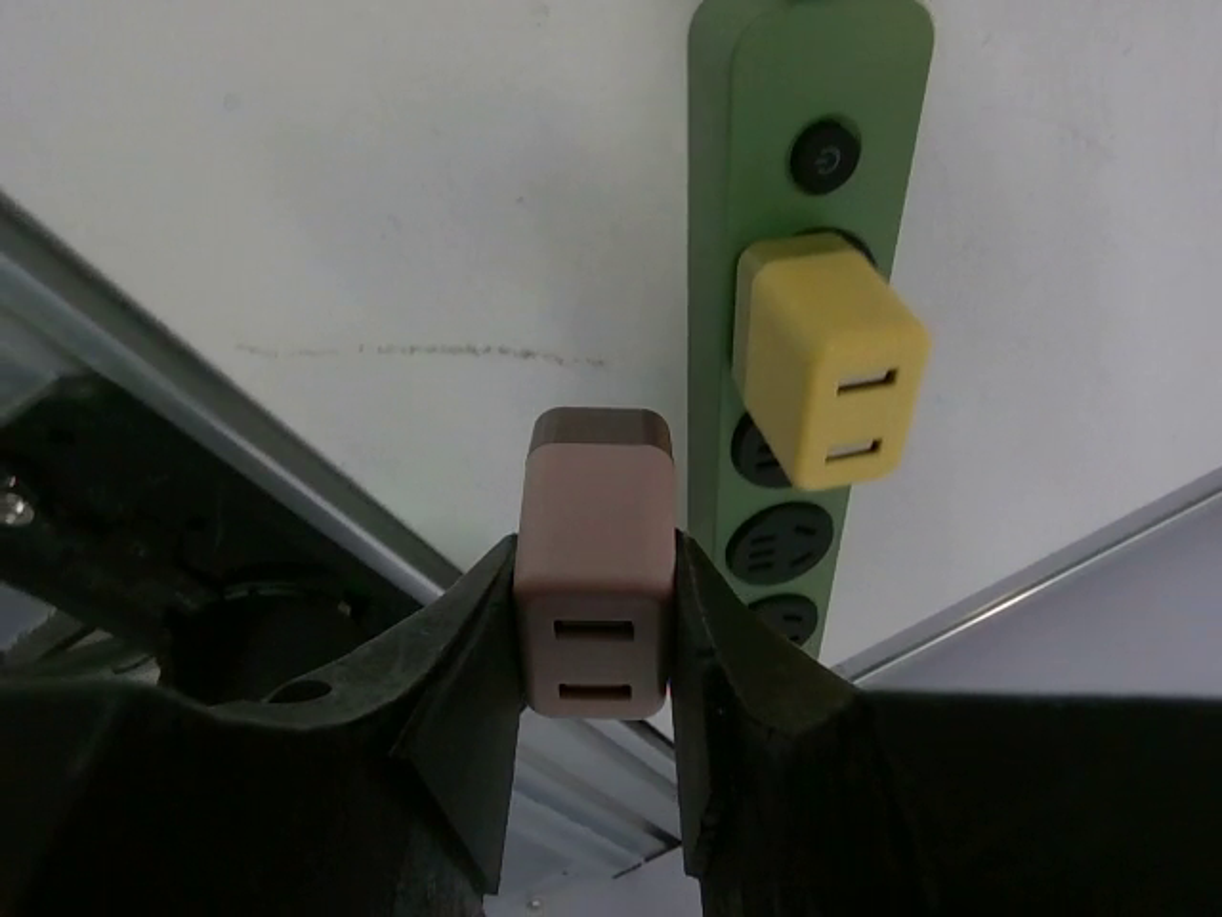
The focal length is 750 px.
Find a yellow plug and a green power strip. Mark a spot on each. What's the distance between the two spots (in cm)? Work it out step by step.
Yellow plug: pixel (829, 348), depth ~ 14.7 cm
Green power strip: pixel (804, 86), depth ~ 15.9 cm
Difference across the image ~ 5.8 cm
Depth difference = 15.9 - 14.7 = 1.2 cm
Straight-line distance = sqrt(difference across the image**2 + depth difference**2) = sqrt(5.8**2 + 1.2**2) = 5.9 cm
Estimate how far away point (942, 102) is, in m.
0.198
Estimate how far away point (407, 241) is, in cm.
19.1
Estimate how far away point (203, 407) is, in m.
0.202
